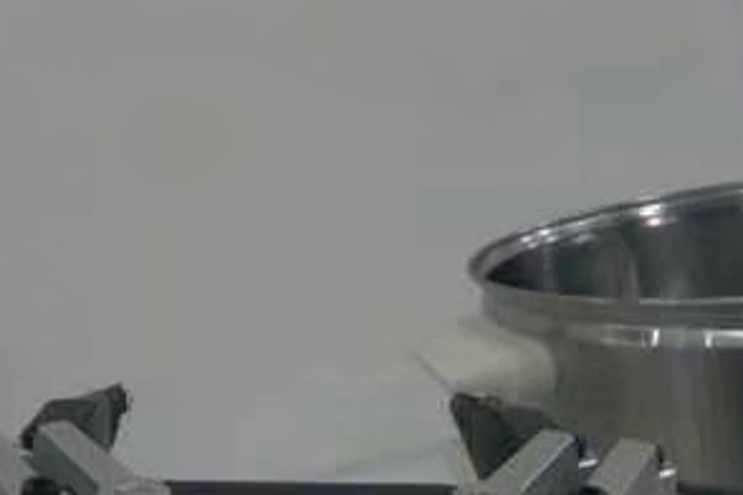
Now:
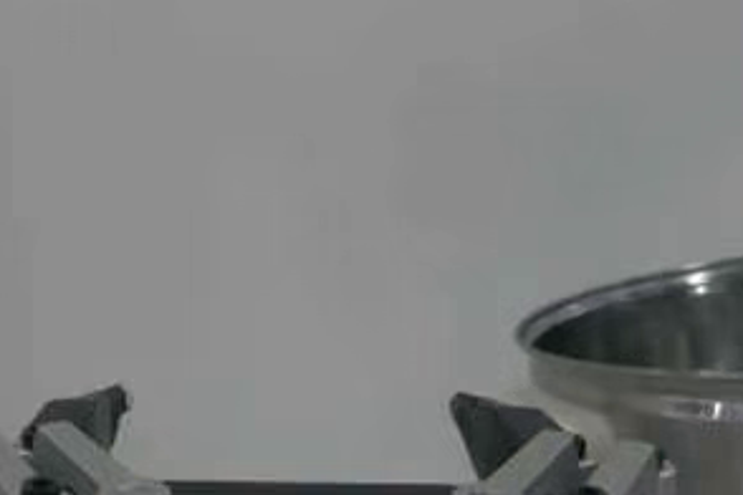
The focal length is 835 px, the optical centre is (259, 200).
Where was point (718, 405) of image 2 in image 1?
[657, 332]
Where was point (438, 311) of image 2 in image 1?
[407, 245]
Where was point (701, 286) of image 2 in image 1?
[654, 218]
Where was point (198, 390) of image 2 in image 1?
[170, 324]
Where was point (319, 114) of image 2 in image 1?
[289, 49]
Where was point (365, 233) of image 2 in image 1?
[335, 168]
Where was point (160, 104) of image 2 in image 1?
[128, 39]
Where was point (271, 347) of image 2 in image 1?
[242, 281]
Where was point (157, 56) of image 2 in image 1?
out of view
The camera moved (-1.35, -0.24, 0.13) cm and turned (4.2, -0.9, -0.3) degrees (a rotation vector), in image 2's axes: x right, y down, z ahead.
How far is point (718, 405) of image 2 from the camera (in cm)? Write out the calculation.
In image 1: (657, 332)
Lens distortion: small
Corrected for the turn = (657, 332) rotated by (-4.2, 0.9, 0.3) degrees = (678, 399)
Disparity in x = 678 - 718 = -40 px
Pixels from centre = 678 - 259 = 419 px
Depth = (focal length * move right - pixels from centre * move ahead) / disparity = (835 * (-1.35) - 419 * 0.13) / (-40) = (-1127.25 - 54.47) / (-40) = -1181.72 / (-40) = 29.5 cm
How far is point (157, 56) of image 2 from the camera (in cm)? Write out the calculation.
In image 1: out of view, so can't triangulate
Depth ~ 70.4 cm
